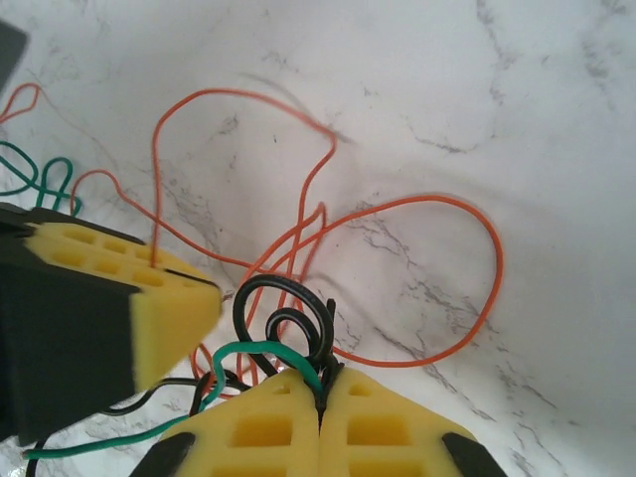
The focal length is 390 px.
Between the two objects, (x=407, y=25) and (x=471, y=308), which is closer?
(x=471, y=308)

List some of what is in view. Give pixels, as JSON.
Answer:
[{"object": "green cable", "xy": [259, 348]}, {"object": "coiled black cable", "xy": [289, 288]}]

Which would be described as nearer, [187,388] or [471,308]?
[471,308]

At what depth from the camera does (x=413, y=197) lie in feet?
0.47

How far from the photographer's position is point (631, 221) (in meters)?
0.11

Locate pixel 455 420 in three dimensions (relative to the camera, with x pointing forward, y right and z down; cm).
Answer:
(12.7, 4.5, 5.9)

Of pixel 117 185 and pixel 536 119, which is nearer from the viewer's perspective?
pixel 536 119

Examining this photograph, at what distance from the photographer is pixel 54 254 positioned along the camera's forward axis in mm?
113

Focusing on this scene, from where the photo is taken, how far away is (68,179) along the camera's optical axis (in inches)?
10.14

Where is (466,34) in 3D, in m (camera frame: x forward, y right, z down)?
(0.138, 0.053, -0.074)

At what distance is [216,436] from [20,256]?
7.9cm

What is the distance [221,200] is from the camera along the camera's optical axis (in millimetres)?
188

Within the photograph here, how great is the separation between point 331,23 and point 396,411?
0.516ft

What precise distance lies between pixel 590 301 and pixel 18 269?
0.16m

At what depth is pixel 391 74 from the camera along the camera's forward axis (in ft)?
0.49

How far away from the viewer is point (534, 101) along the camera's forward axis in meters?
0.12

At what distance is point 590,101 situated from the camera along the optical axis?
0.12 metres

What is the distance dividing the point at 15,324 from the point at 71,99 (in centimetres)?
22.3
